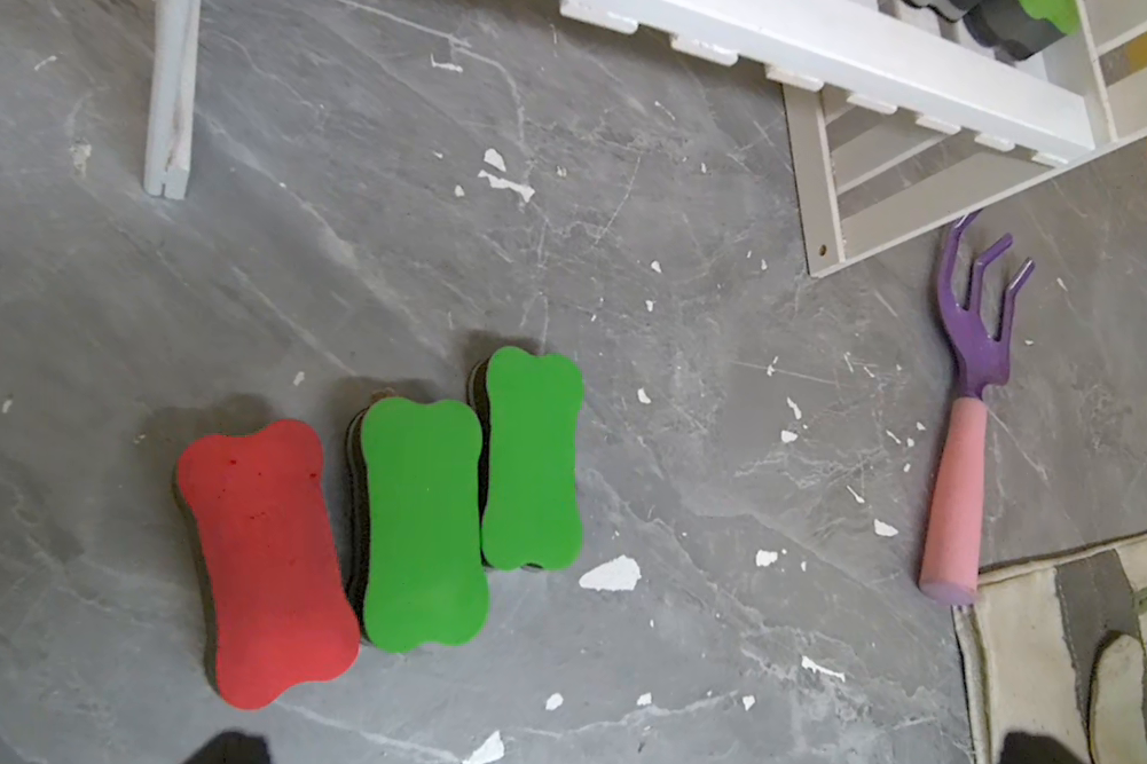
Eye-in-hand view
* **the green eraser at x=528, y=390 width, estimated (cm):** 3.2
* **the green eraser at x=528, y=390 depth (cm):** 27.2
